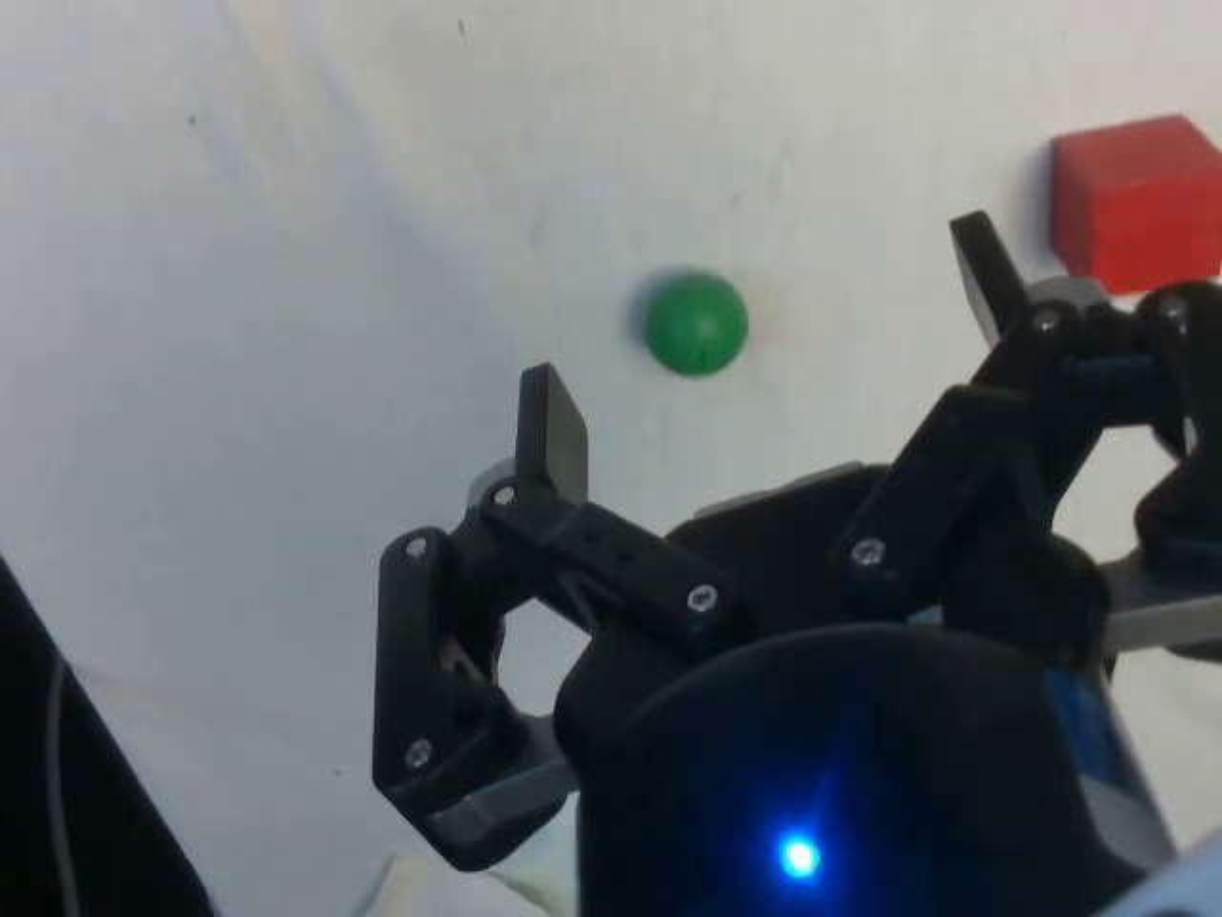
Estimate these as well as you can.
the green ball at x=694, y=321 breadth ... 4.1 cm.
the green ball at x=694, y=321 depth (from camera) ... 46.8 cm.
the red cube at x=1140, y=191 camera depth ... 42.3 cm.
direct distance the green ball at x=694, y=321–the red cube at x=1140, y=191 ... 16.9 cm.
